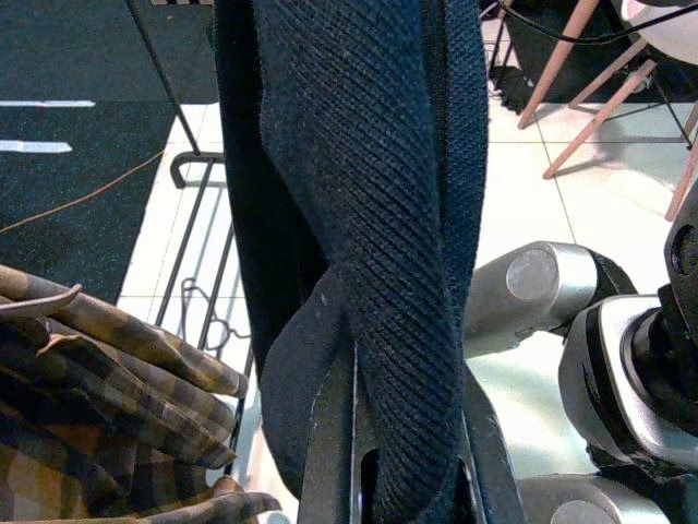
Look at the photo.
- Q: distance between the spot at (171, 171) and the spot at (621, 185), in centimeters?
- 125.8 centimeters
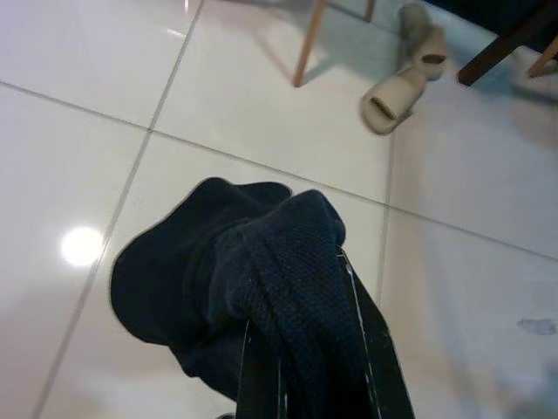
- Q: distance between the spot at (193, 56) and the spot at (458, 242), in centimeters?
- 82.1 centimeters
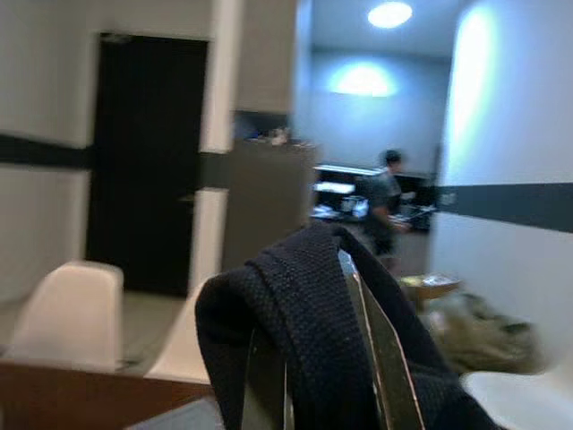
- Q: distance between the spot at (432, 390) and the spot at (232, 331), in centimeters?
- 4.5 centimeters
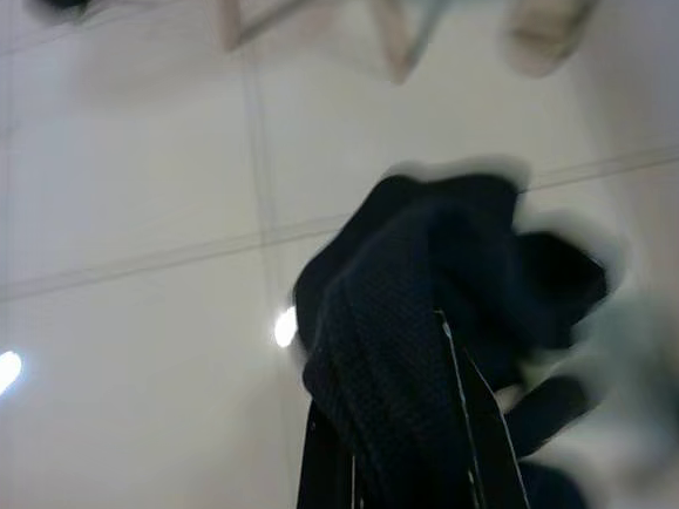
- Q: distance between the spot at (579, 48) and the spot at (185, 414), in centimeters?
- 94.7 centimeters
